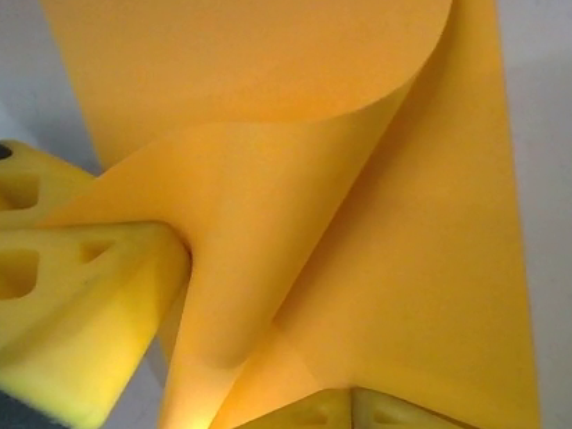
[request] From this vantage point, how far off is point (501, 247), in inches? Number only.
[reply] 2.4
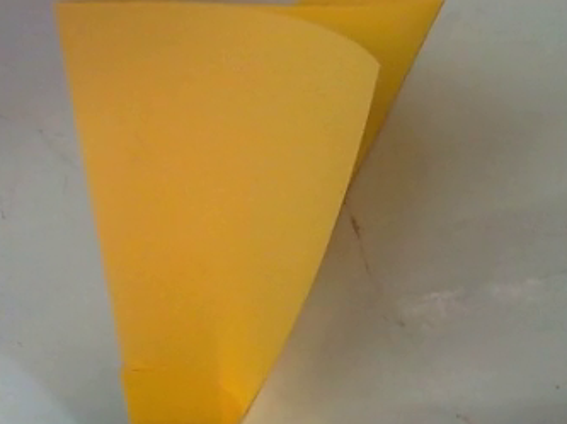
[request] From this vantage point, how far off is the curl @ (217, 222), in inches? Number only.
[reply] 6.2
